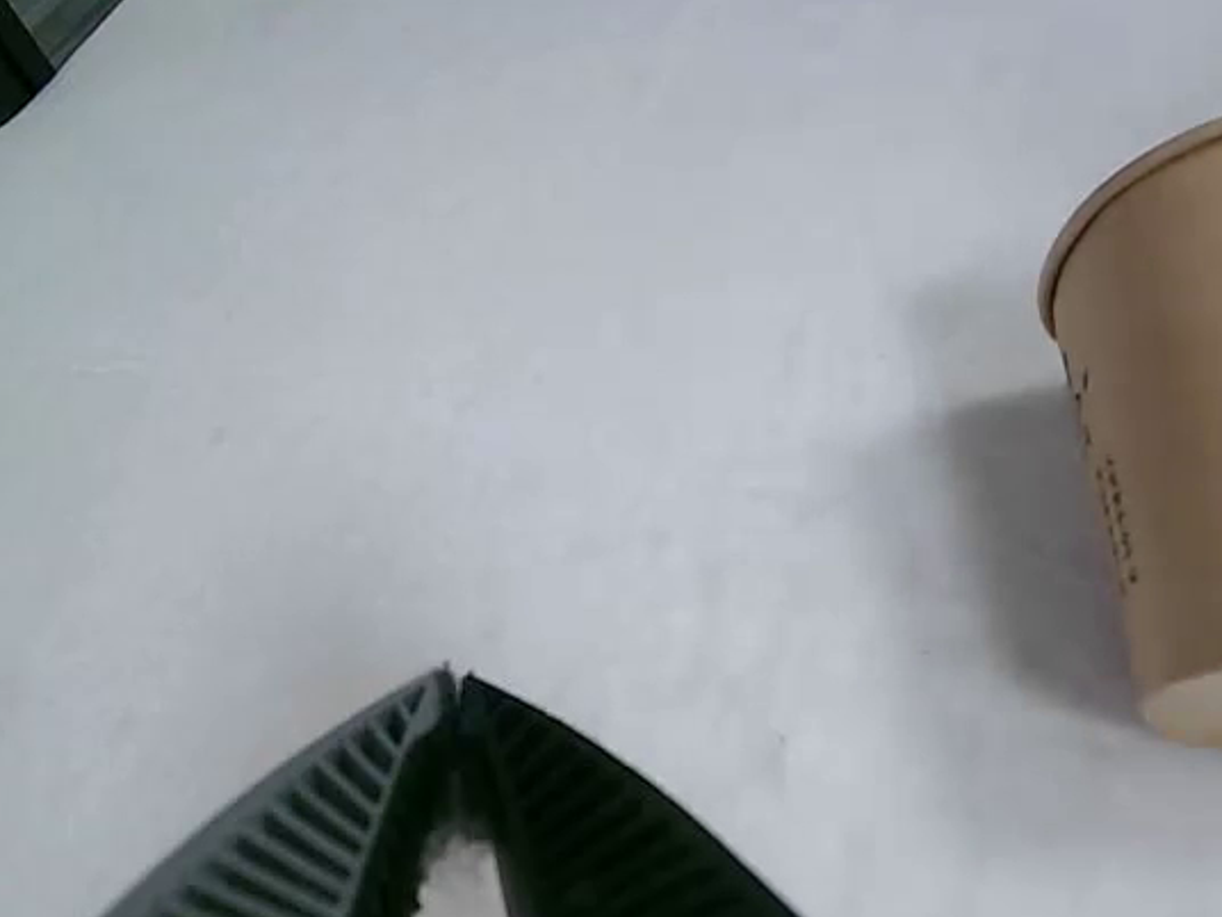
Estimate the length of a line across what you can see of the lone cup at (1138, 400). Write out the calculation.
Real size ≈ 8.0 cm
Edges: (1138, 158), (1138, 694)
Size in the image = 694 − 158 = 536 px
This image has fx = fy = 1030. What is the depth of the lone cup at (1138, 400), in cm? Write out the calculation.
Distance from the camera = focal length × real size / size in the image = 1030 × 8.0 / 536 = 15.4 cm
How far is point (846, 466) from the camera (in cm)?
20.1
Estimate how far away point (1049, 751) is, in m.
0.17
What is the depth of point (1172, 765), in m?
0.16
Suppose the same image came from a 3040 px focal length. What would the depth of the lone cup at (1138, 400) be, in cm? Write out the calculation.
Distance from the camera = focal length × real size / size in the image = 3040 × 8.0 / 536 = 45.4 cm
